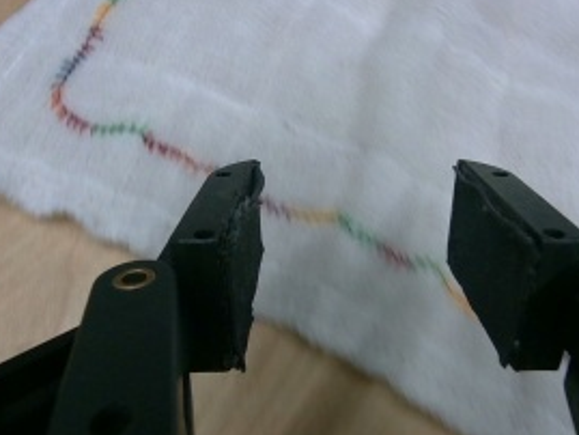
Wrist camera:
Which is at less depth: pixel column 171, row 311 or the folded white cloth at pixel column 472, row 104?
pixel column 171, row 311
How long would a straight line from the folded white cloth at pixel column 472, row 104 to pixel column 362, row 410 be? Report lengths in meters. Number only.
0.096
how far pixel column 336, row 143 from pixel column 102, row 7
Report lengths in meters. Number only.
0.095
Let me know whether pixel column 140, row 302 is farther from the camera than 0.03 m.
Yep.
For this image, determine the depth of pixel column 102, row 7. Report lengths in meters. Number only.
0.162
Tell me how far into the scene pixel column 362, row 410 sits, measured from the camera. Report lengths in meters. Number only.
0.110
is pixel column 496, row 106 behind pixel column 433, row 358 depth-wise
Yep.
